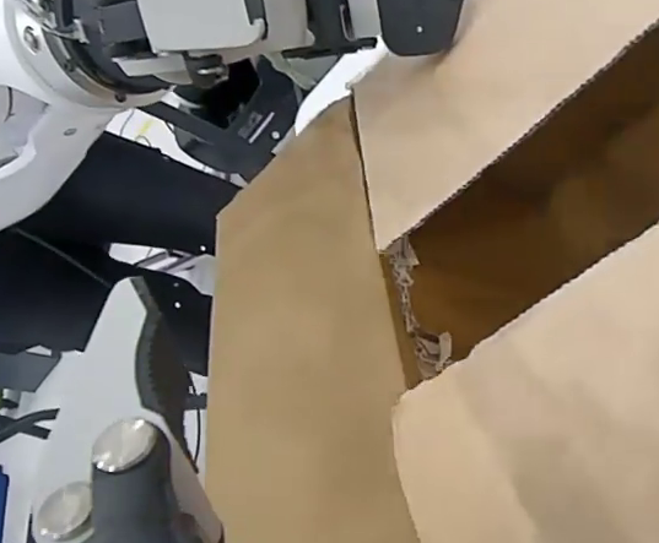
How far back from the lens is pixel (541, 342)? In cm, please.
It's about 17.8 centimeters away.
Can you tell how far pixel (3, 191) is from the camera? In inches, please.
Close to 15.1 inches.
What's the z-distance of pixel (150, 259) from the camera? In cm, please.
113.3 centimeters, roughly.
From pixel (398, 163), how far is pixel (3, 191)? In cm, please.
24.4 centimeters
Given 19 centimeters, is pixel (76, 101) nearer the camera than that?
no
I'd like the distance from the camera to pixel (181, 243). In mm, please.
Maybe 1095 millimeters.
